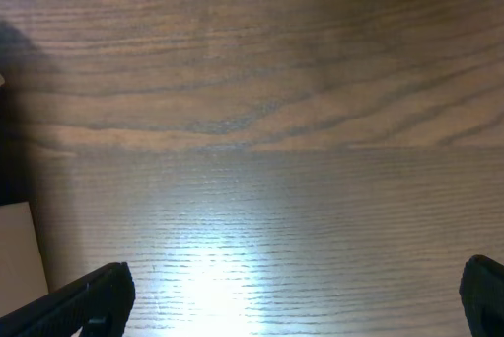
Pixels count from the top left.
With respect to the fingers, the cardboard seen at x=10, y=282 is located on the left.
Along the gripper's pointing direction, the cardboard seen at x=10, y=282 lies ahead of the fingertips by 4 in.
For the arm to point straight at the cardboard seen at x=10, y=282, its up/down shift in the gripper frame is 4 in down.
